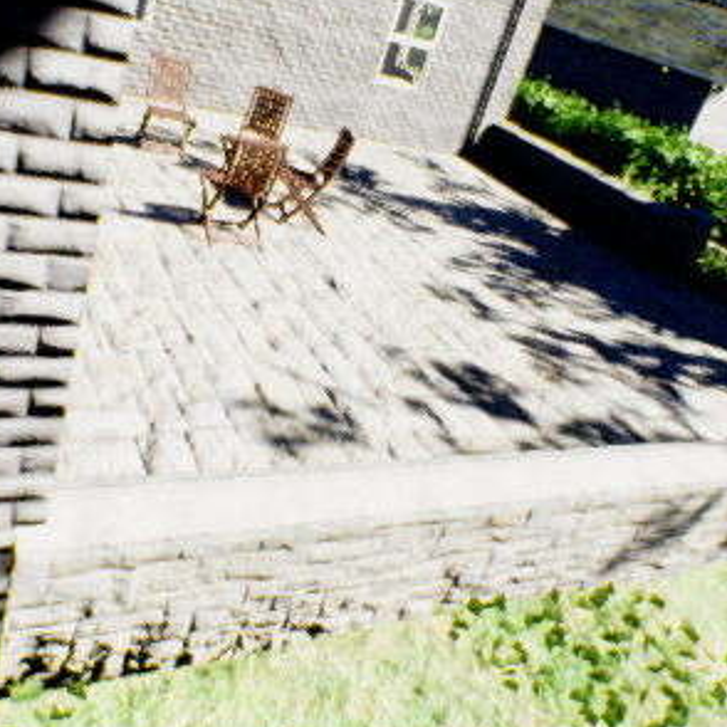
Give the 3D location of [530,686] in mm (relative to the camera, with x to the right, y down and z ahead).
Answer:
(816, 1584, 4040)

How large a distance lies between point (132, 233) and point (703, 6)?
2713cm

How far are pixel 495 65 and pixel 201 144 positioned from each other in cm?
661

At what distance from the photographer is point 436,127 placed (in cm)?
1469

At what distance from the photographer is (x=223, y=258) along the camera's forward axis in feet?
24.5

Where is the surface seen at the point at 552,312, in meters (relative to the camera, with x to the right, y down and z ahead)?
(2.11, -0.59, 8.96)

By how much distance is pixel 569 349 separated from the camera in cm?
813

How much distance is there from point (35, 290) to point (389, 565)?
2209 millimetres

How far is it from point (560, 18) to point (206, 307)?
28387 millimetres

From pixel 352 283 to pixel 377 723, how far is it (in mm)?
4960

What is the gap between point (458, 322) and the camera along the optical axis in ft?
25.8

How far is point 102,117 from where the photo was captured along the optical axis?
2.13m

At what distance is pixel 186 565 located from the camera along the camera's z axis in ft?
10.4

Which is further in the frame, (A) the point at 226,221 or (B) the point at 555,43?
(B) the point at 555,43

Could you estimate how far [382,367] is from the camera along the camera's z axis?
651cm

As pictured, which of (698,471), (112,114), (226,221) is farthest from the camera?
(226,221)

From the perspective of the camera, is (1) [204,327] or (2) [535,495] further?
(1) [204,327]

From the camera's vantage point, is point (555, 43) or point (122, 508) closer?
point (122, 508)

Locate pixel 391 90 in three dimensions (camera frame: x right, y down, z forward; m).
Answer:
(0.48, -4.87, 13.82)

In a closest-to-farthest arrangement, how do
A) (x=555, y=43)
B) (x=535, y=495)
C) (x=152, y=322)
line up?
(x=535, y=495)
(x=152, y=322)
(x=555, y=43)

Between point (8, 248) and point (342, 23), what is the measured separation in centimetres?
1178

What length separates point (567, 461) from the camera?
4.32m

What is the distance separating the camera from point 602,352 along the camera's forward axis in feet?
27.4
